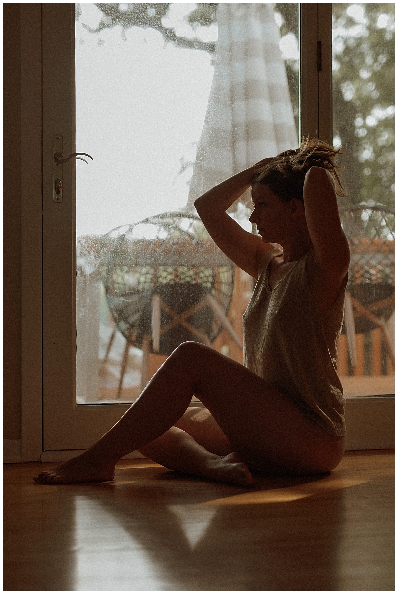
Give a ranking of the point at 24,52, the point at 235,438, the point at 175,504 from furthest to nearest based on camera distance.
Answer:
the point at 24,52, the point at 235,438, the point at 175,504

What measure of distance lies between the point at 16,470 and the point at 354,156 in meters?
1.80

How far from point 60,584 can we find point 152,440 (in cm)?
67

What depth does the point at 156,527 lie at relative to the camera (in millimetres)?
1117

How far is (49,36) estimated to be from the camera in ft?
6.52

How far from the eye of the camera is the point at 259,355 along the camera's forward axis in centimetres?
166

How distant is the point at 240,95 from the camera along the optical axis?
2.11m

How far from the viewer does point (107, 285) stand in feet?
6.71

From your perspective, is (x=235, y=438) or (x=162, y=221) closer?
(x=235, y=438)

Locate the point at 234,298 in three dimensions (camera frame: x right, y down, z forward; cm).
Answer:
(14, 1, 212)

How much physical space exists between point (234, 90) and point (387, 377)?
1.35 meters

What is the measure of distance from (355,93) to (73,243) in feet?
4.37

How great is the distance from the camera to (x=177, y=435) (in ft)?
5.40

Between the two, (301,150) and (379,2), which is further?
(379,2)

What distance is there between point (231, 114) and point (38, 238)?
91 centimetres

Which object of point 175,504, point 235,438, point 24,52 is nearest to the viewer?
point 175,504

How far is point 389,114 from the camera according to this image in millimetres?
2217

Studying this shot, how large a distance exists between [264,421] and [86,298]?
0.92 meters

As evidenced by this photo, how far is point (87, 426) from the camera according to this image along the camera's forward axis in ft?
6.55

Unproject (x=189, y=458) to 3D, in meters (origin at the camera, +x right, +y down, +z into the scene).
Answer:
(-0.03, 0.49, 1.59)

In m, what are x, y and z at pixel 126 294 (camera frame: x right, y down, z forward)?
(-0.29, -0.01, 2.05)

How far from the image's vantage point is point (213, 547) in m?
0.98
